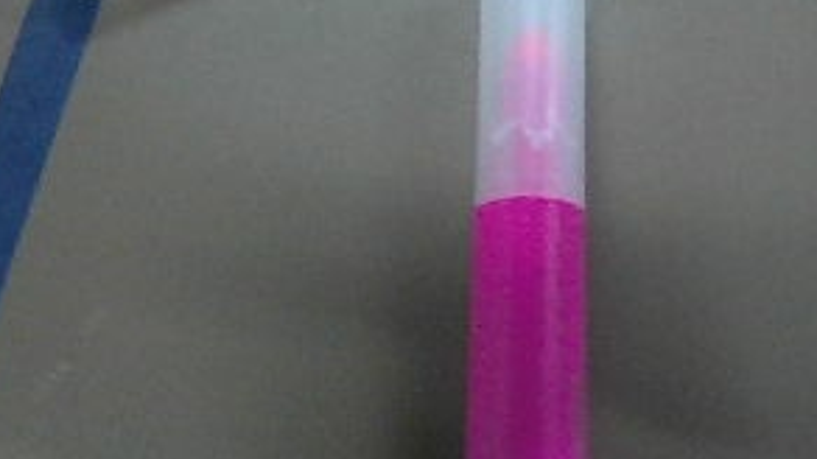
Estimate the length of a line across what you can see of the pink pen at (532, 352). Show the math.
True span ≈ 1.5 cm
Opposite edges: (470, 352), (584, 353)
Apparent span = √((584 - 470)² + (353 - 352)²) = 114 px
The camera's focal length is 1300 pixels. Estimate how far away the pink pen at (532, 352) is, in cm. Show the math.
Distance = focal length · true span / apparent span = 1300 · 1.5 / 114 = 17.1 cm
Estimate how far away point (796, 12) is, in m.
0.20
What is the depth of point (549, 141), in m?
0.18
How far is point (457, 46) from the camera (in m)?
0.19
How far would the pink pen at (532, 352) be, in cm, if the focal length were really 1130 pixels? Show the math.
Distance = focal length · true span / apparent span = 1130 · 1.5 / 114 = 14.9 cm
